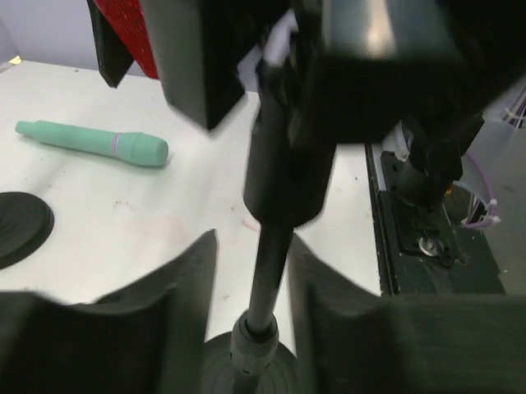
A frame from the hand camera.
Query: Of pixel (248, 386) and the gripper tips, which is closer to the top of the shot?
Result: the gripper tips
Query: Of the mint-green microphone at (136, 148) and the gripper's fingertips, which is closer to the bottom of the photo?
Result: the gripper's fingertips
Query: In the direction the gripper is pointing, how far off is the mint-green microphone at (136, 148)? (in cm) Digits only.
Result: 25.0
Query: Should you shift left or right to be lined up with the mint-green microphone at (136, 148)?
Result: left
